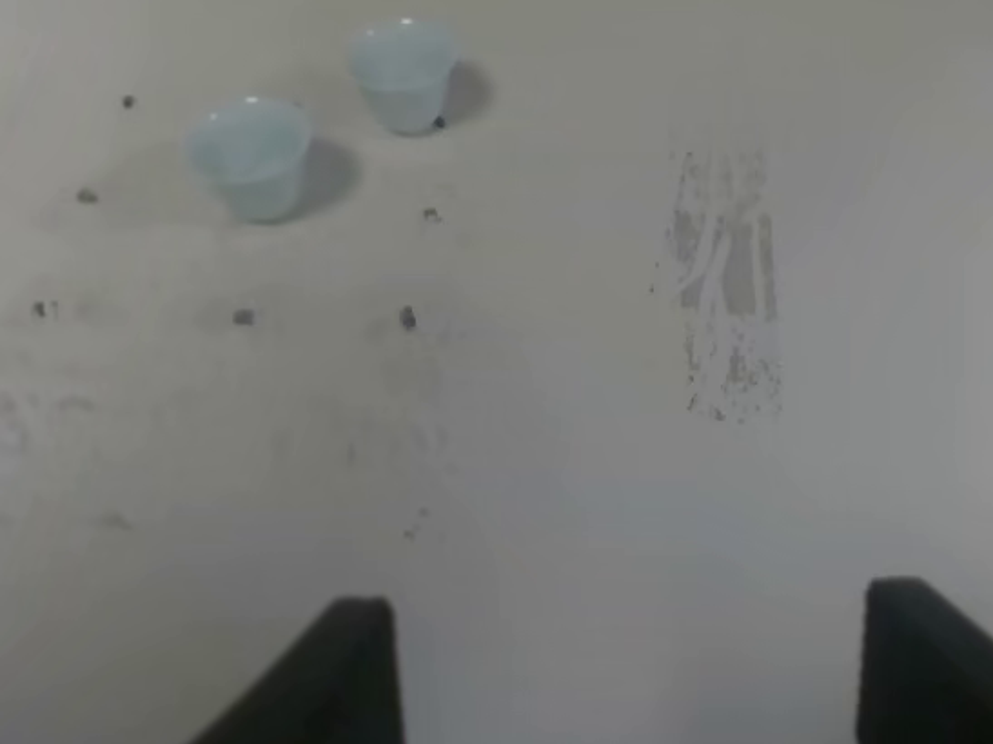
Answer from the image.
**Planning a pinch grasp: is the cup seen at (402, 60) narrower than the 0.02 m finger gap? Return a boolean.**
false

